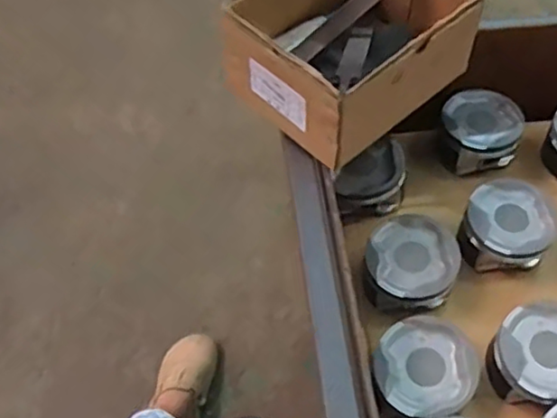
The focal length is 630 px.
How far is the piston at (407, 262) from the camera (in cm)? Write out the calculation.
Edge pixels: (363, 262), (461, 262)
Physical span ~ 9.9 cm
Apparent span = 461 - 363 = 98 px
Depth = focal length * physical span / apparent span = 630 * 9.9 / 98 = 63.6 cm
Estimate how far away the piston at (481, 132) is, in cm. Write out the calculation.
Edge pixels: (477, 88), (477, 172)
Physical span ~ 9.8 cm
Apparent span = 172 - 88 = 84 px
Depth = focal length * physical span / apparent span = 630 * 9.8 / 84 = 73.5 cm
